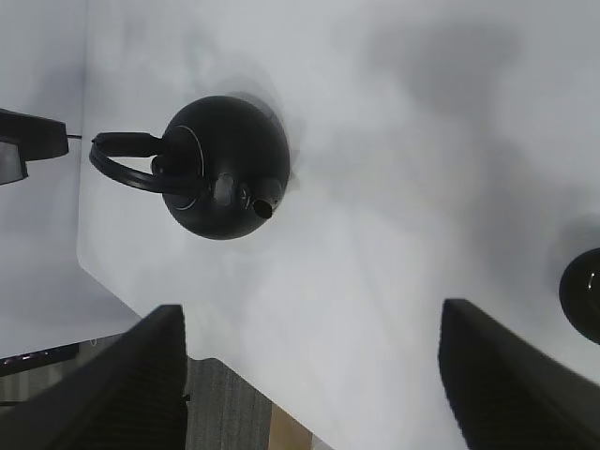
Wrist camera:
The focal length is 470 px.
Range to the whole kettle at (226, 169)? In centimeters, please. about 39 cm
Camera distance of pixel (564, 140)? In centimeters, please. about 28 cm
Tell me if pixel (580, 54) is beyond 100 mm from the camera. yes
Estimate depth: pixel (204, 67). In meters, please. about 0.51 m
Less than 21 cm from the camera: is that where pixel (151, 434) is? yes
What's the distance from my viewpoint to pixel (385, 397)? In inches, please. about 14 in
